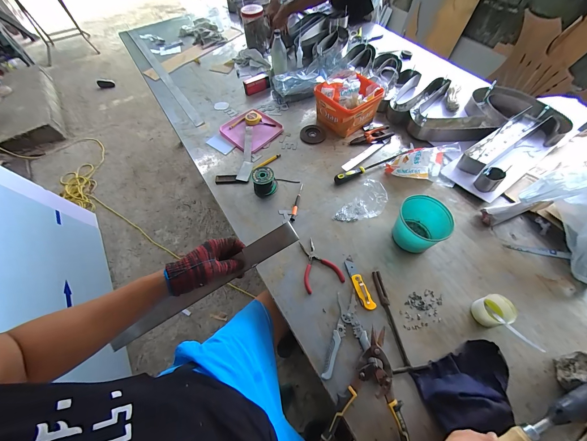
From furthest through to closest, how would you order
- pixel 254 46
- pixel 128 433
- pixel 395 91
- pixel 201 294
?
pixel 254 46
pixel 395 91
pixel 201 294
pixel 128 433

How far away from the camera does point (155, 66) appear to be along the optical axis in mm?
1183

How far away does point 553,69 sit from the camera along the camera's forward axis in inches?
54.15

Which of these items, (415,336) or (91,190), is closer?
(415,336)

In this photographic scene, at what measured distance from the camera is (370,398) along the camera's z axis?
51.8 centimetres

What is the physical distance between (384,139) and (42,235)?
1.664 m

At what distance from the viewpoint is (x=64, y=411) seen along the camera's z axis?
0.807 feet

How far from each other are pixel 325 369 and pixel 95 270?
1.364 m

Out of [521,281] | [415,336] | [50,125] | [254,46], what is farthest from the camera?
[50,125]

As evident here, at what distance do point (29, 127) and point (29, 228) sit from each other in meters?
1.268

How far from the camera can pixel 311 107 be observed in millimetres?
1001

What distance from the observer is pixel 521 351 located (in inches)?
21.92

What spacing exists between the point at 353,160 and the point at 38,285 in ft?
4.945

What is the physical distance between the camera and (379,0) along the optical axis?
1422 mm

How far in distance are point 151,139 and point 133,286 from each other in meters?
1.983

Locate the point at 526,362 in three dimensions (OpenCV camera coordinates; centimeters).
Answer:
(50.9, 31.1, 54.4)

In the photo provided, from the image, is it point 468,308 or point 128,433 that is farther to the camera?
point 468,308

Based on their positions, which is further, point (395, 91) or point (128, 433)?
point (395, 91)

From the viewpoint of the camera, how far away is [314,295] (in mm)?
630

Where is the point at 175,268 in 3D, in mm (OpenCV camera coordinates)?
(-201, 82, 423)

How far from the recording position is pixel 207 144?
904 millimetres

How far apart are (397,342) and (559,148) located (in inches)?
35.29

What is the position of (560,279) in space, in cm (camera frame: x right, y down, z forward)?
(67.7, 15.0, 63.0)
